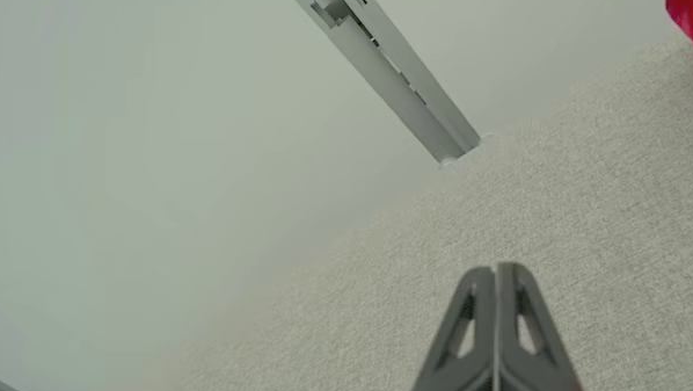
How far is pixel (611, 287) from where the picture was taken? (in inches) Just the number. 9.3
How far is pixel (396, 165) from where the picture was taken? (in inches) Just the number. 33.1
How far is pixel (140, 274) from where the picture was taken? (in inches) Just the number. 41.2
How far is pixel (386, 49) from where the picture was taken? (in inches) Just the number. 29.2
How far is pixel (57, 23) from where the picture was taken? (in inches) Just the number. 32.2
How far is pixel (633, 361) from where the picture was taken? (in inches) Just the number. 8.0
